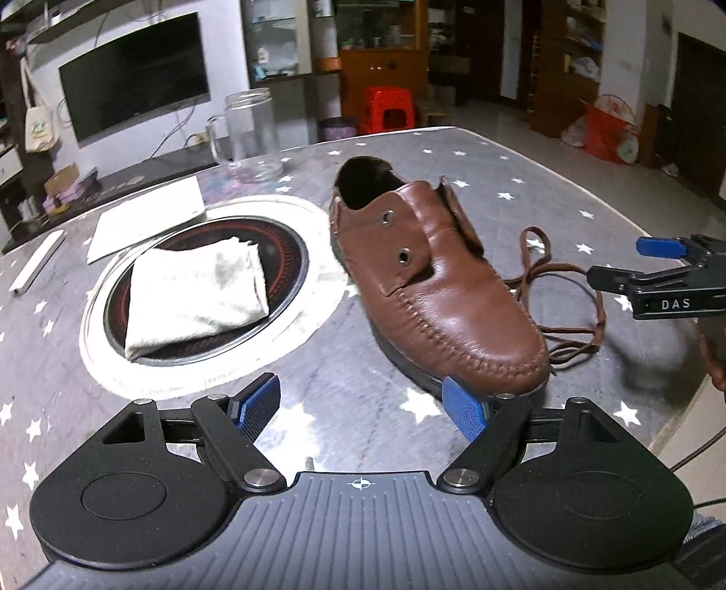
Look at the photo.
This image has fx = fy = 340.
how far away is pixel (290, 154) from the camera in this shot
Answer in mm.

approx. 572 millimetres

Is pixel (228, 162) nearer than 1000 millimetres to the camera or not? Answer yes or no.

yes

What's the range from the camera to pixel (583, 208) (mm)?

approx. 413 millimetres

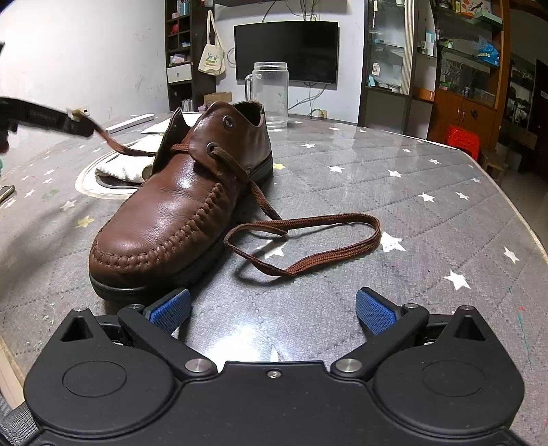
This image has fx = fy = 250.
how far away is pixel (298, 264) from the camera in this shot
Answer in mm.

approx. 174 millimetres

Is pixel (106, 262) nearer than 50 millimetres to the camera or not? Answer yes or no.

no

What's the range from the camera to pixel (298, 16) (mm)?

approx. 1756 millimetres

